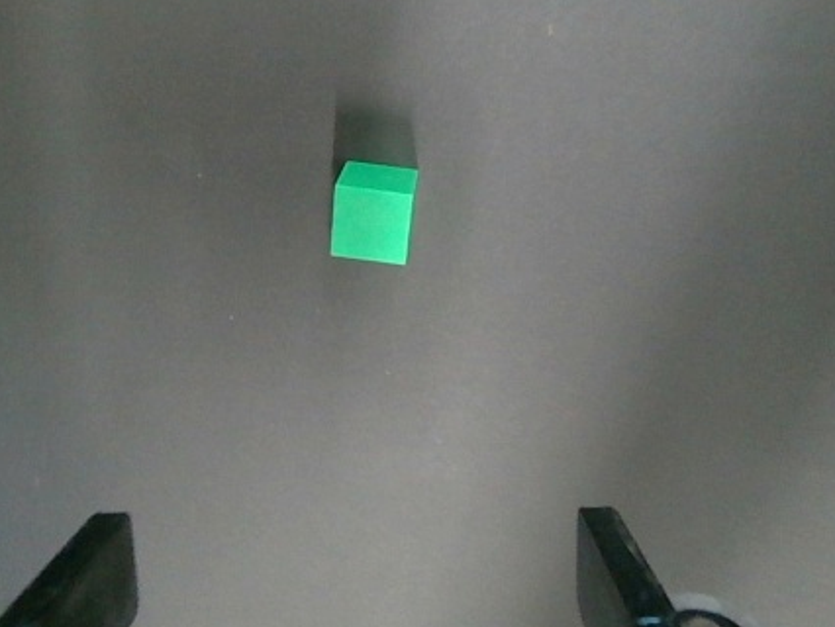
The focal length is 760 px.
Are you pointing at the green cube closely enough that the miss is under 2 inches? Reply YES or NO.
NO.
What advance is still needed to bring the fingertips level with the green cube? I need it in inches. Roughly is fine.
8 inches.
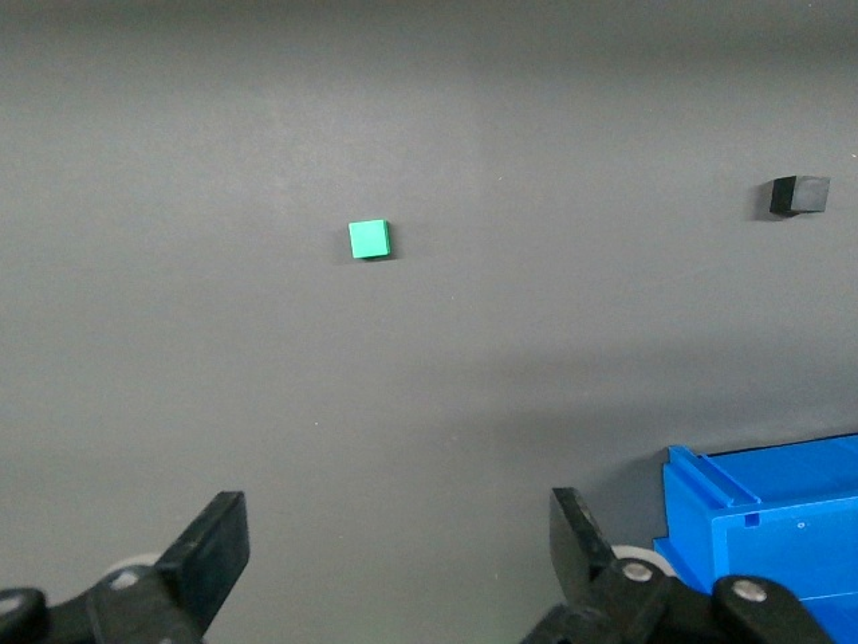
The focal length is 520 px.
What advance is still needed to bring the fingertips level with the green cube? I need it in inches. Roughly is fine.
15 inches.
